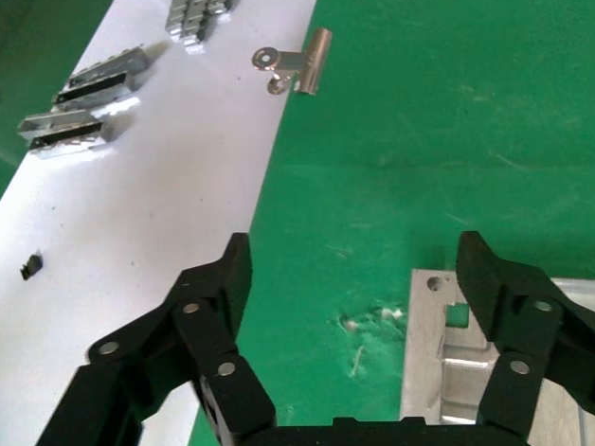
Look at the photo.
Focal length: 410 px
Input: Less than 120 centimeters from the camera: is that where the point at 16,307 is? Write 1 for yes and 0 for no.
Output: 1
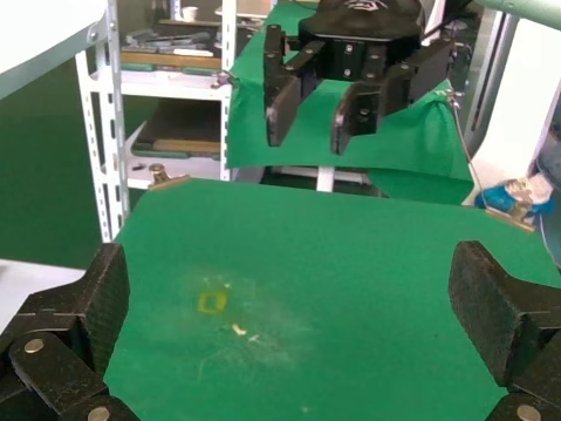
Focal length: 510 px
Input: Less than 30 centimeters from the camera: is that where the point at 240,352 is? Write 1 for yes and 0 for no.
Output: 0
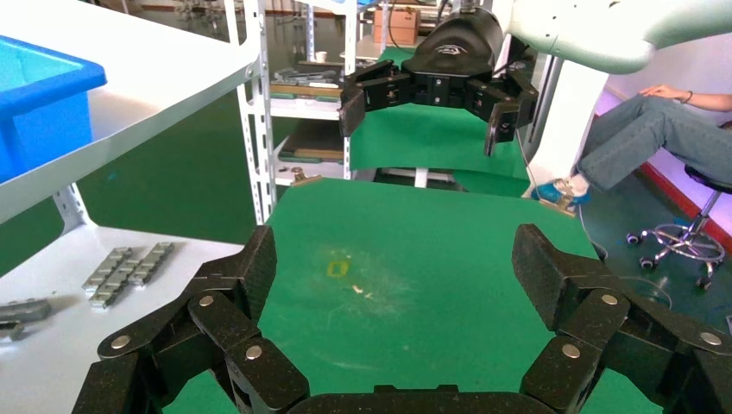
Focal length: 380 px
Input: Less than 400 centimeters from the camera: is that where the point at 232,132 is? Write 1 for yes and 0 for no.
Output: 1
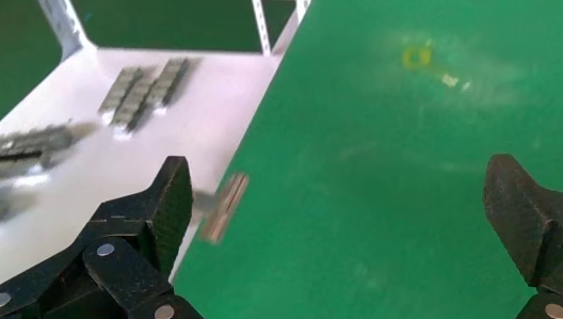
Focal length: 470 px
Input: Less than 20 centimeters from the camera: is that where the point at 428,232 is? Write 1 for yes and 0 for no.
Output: 0
